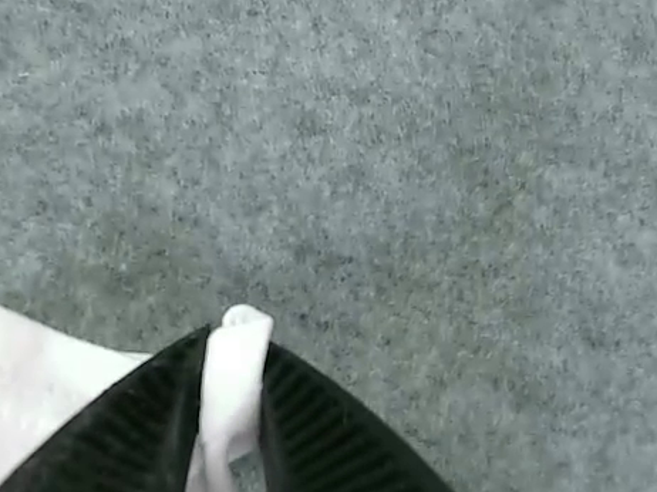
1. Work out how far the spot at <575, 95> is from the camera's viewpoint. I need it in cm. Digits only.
20.9
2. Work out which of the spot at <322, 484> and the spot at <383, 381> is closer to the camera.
spot at <322, 484>
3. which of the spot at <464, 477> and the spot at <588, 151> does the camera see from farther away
spot at <588, 151>
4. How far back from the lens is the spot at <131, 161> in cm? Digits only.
16.9
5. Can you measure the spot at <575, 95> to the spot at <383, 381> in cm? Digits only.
10.8
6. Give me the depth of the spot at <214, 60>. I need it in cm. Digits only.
18.0
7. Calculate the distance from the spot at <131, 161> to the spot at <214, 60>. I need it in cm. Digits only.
3.7
